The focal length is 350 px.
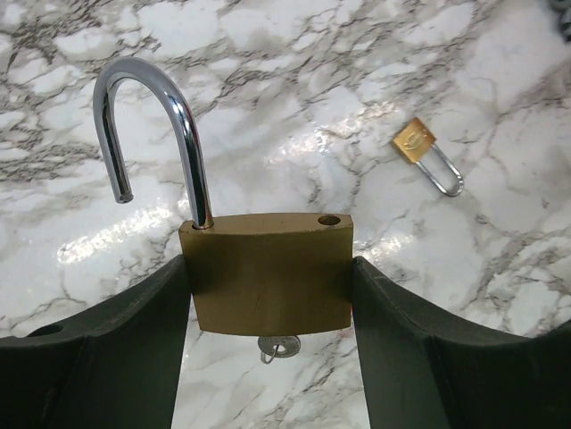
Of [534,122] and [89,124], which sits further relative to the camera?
[534,122]

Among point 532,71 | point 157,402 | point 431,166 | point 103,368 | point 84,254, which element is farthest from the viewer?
point 532,71

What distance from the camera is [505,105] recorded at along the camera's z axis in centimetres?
31.0

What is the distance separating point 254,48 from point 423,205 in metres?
0.185

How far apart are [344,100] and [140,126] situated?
157 millimetres

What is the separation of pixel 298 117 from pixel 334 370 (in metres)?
0.202

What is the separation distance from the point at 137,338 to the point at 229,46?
238 mm

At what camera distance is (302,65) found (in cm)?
27.4

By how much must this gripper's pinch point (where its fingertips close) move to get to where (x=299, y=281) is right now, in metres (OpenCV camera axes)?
(0.011, 0.006, -0.014)

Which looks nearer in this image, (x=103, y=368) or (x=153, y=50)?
(x=103, y=368)

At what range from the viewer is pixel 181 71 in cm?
25.6

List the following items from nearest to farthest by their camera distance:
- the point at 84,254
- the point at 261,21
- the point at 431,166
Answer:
the point at 84,254
the point at 261,21
the point at 431,166

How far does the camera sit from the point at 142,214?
9.85 inches

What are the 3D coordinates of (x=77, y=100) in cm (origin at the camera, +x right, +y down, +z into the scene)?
(-14.8, -8.3, 24.2)

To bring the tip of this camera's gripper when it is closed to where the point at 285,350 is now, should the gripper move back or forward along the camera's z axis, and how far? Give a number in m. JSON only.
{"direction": "forward", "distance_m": 0.022}

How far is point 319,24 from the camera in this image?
0.277 metres

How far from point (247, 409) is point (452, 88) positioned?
1.026 ft

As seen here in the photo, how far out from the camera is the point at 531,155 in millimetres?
315

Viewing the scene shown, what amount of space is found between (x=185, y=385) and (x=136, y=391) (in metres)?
0.190

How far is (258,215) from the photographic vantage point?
0.461 ft

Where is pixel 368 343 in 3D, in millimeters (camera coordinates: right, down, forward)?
(26, 39, 110)

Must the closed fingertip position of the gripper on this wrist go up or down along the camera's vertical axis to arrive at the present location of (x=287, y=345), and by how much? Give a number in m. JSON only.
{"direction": "down", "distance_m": 0.043}

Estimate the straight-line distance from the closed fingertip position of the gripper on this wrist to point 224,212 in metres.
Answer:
0.122

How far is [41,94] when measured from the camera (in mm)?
238

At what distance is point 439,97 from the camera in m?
0.297

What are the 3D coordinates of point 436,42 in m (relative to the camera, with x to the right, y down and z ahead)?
(0.128, -0.151, 0.297)

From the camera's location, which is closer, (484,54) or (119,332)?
(119,332)
